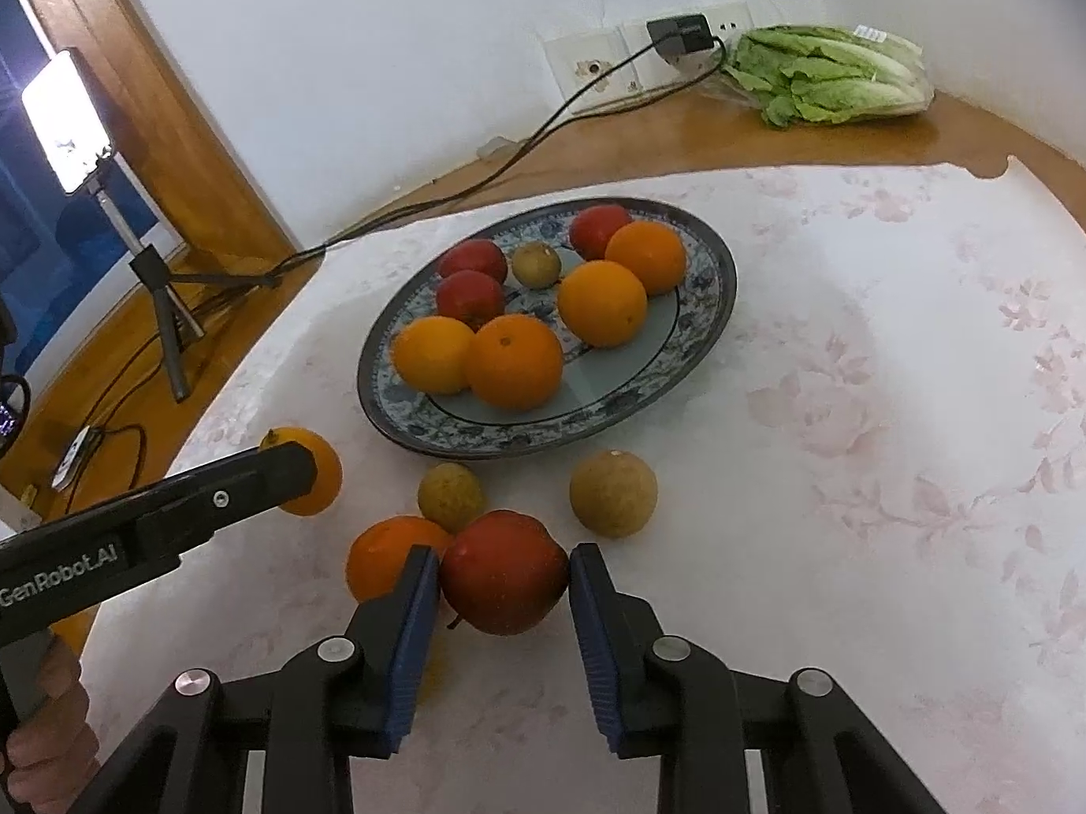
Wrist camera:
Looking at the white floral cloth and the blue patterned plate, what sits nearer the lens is the white floral cloth.
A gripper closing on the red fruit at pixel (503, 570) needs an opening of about 0.03m.
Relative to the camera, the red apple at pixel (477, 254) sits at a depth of 0.22m.
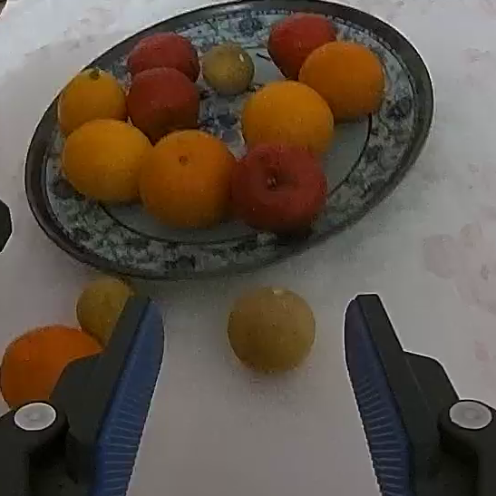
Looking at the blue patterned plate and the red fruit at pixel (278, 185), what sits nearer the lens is the red fruit.
